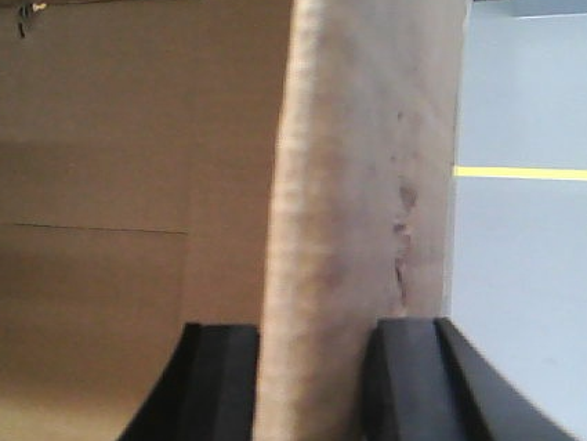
i need the depth for pixel x=544, y=324
Answer in mm.
Pixel x=544, y=324 sits 1281 millimeters from the camera.
What distance separates the brown corrugated cardboard box near x=75, y=216 from pixel x=78, y=76, in mm?
The distance from the brown corrugated cardboard box near x=75, y=216 to pixel x=78, y=76 is 81 millimeters.
Estimate the camera's range to the brown corrugated cardboard box near x=75, y=216. Answer in mm.
The brown corrugated cardboard box near x=75, y=216 appears at a camera distance of 398 millimeters.
Is pixel x=258, y=350 less than 200 millimeters away from where the picture was taken? Write 1 for yes and 0 for no.
1
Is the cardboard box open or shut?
Open
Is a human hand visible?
No
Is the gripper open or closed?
Partly open, around a cardboard edge
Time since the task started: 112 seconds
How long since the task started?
It has been 112 seconds since the task started.
